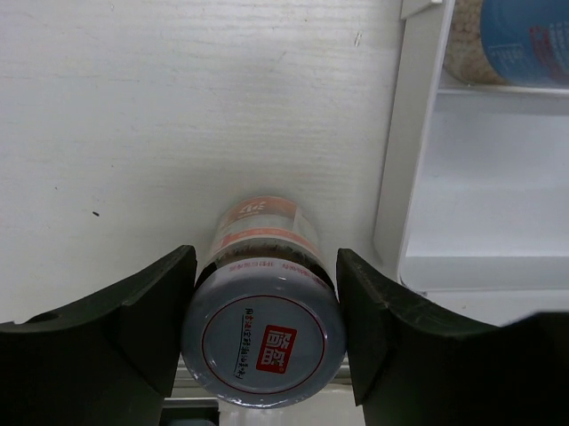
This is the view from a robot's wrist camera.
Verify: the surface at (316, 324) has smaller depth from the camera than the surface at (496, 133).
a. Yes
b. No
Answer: a
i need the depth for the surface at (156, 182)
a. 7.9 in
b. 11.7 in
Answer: a
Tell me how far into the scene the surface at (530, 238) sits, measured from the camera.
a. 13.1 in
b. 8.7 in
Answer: b
